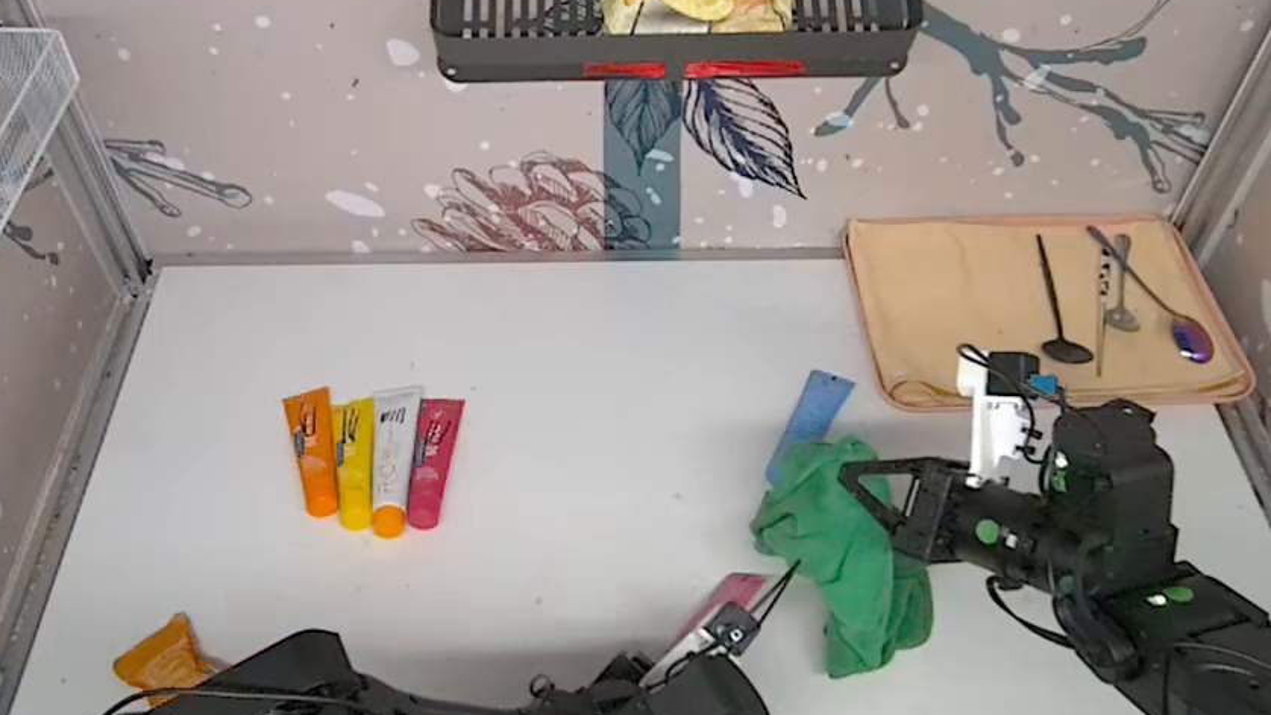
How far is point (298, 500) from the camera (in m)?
1.029
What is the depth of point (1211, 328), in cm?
115.3
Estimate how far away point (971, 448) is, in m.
0.739
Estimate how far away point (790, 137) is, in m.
1.195
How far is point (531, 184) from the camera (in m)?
1.222
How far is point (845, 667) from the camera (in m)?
0.890
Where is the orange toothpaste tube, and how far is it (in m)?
(311, 416), 1.087 m
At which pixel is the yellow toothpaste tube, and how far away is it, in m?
(354, 422), 1.082 m
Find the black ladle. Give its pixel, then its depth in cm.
(1063, 349), 114.2 cm
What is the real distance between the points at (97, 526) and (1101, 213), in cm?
109.5
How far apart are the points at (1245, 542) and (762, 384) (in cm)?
46.6
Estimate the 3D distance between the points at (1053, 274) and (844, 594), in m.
0.562
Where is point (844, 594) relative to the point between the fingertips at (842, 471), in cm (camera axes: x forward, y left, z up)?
0.0, -0.1, -9.1
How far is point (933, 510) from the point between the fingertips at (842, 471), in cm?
10.8
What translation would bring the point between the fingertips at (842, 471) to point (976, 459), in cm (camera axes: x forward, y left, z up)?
-8.5, -7.0, 1.7
